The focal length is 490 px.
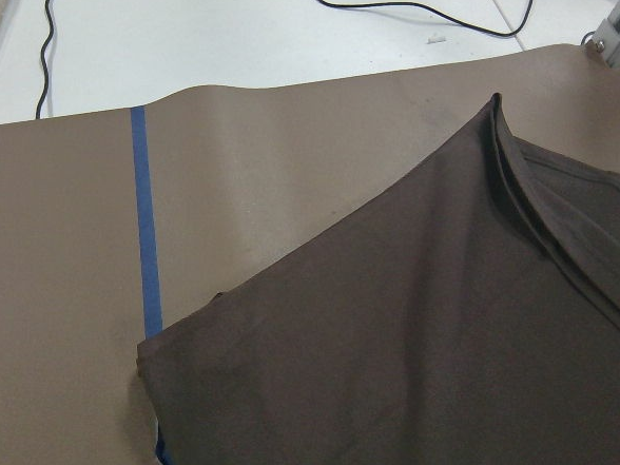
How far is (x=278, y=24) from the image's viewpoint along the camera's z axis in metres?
0.56

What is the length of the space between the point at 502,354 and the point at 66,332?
0.25 meters

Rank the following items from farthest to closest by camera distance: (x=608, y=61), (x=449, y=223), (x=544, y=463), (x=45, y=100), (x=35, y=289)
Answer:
(x=45, y=100), (x=608, y=61), (x=449, y=223), (x=35, y=289), (x=544, y=463)

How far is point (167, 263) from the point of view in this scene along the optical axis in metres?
0.30

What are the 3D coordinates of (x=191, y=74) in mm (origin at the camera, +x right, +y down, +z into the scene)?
(-125, -167, 517)

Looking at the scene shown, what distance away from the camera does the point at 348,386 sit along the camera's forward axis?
27.2 centimetres

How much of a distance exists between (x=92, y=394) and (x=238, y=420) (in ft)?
0.27

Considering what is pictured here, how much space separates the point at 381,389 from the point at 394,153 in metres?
0.17

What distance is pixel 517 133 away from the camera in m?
0.36

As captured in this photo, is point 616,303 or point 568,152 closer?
point 616,303

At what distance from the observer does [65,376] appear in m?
0.27

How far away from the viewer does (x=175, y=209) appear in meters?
0.32

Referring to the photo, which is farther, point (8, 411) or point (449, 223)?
point (449, 223)

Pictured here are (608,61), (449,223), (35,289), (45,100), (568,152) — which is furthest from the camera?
(45,100)

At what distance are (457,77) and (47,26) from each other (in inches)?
17.49

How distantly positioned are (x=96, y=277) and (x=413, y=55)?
0.42 meters

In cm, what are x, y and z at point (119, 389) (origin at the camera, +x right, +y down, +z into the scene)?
(-10.4, 8.6, 26.6)

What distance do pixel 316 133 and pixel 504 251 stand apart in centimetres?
15.2

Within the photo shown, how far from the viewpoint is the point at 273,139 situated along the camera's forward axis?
0.35 meters

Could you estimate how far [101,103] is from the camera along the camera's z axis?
0.49 metres

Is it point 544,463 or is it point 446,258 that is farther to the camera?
point 446,258

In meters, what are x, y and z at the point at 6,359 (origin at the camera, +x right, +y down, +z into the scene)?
(-0.170, 0.071, 0.271)

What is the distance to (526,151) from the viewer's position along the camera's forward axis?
357 mm
